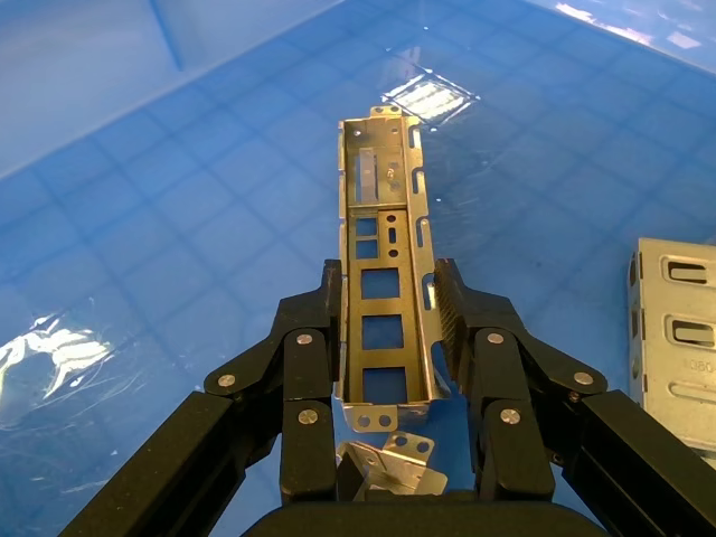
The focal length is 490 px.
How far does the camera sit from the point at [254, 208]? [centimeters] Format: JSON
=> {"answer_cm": 21.9}
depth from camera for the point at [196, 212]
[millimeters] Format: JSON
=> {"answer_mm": 220}
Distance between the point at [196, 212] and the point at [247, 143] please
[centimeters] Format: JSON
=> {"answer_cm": 4.7}
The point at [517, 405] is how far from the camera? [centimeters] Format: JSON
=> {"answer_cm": 9.4}
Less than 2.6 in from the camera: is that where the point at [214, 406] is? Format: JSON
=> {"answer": false}
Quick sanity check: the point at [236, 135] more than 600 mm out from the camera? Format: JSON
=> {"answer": false}
